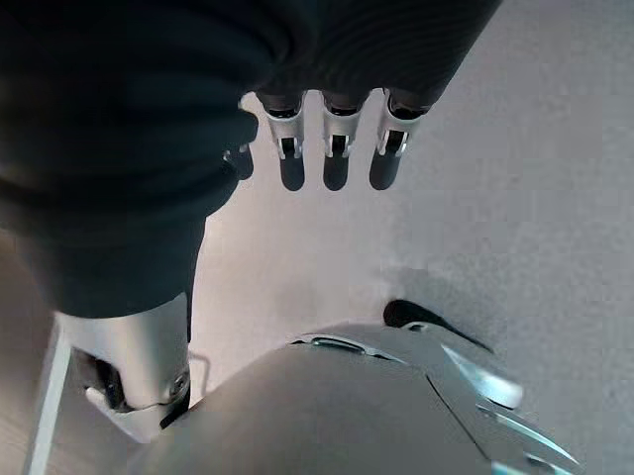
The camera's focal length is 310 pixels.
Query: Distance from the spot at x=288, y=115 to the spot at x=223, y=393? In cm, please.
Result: around 12.0 cm
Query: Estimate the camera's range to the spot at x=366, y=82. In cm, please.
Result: around 8.1 cm
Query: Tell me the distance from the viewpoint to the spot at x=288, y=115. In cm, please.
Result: around 14.7 cm
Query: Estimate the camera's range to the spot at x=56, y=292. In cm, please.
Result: around 6.3 cm
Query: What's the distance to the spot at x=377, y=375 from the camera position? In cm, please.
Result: around 9.7 cm
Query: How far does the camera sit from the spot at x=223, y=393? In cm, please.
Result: around 8.8 cm
